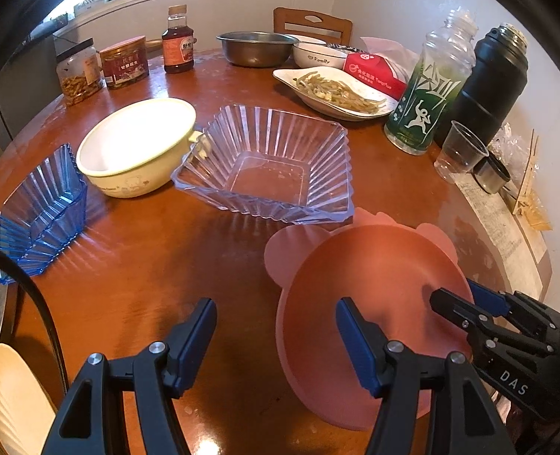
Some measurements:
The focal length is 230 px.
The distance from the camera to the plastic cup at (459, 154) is 21.8 centimetres.
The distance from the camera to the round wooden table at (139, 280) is 13.3 centimetres.
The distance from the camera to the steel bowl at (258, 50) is 32.9 centimetres.
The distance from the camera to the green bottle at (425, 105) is 20.6 centimetres.
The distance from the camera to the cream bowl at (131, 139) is 18.1 centimetres.
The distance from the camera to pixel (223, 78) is 32.8 centimetres.
